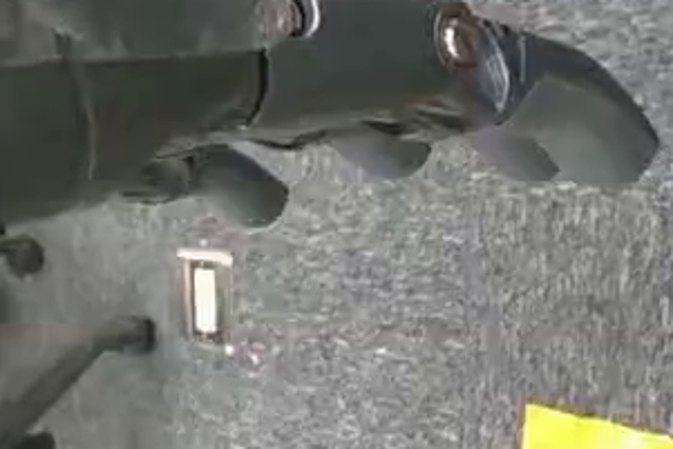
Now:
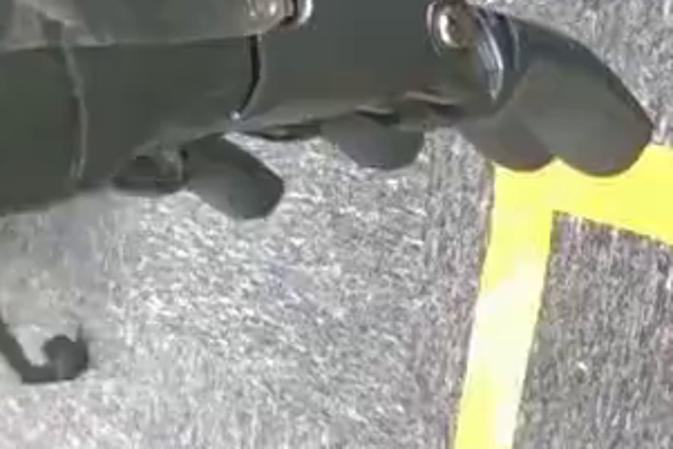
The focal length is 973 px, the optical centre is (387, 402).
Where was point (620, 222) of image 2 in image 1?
out of view
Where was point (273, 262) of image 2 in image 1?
out of view
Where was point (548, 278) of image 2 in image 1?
out of view
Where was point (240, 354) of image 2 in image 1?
out of view
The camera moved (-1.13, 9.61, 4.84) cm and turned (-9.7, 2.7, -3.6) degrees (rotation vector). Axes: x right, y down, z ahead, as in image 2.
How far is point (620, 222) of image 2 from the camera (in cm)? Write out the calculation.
In image 1: out of view, so can't triangulate
Depth by eye ≈ 70.8 cm
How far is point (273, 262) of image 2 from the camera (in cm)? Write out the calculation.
In image 1: out of view, so can't triangulate
Depth by eye ≈ 104.5 cm
